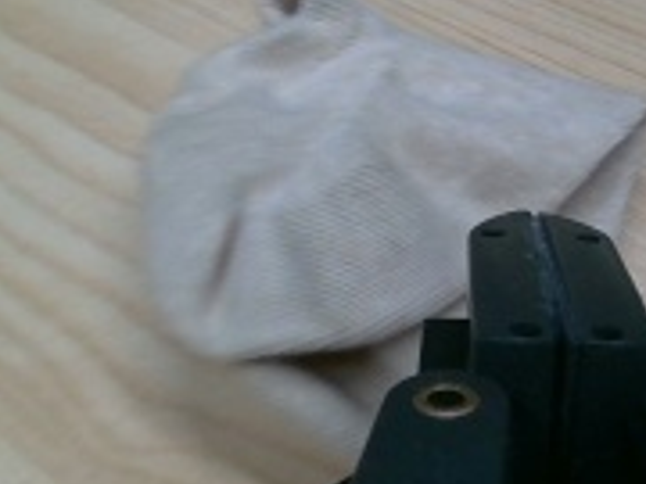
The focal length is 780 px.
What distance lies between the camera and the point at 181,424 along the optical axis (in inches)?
5.34

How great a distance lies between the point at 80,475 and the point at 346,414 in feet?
0.166

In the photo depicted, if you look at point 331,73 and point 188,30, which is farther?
point 188,30

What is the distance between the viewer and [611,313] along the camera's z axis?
0.077 metres

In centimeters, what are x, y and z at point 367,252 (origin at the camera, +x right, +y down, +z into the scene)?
(0.8, 0.2, 12.4)

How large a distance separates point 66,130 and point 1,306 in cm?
4.1

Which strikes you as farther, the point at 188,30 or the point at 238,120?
the point at 188,30

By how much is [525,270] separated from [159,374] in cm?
7.6

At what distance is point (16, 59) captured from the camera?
0.187 metres

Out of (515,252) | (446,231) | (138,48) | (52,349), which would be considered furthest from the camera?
(138,48)

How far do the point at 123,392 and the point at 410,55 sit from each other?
80mm

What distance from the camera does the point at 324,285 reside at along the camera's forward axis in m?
0.119

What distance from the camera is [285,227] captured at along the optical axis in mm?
124

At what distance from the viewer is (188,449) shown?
133mm

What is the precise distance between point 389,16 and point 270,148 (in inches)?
2.63

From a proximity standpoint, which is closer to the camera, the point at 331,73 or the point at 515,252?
the point at 515,252

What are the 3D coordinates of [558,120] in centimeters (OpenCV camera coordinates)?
(4.2, -2.2, 13.6)

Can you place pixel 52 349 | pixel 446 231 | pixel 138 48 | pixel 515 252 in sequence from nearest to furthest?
pixel 515 252 < pixel 446 231 < pixel 52 349 < pixel 138 48

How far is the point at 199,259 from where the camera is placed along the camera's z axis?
0.399ft

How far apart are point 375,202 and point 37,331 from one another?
0.214 ft

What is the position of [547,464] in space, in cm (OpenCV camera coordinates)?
(2.3, 2.3, 7.6)

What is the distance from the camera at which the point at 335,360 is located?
12.1cm

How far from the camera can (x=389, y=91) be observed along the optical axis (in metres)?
0.144
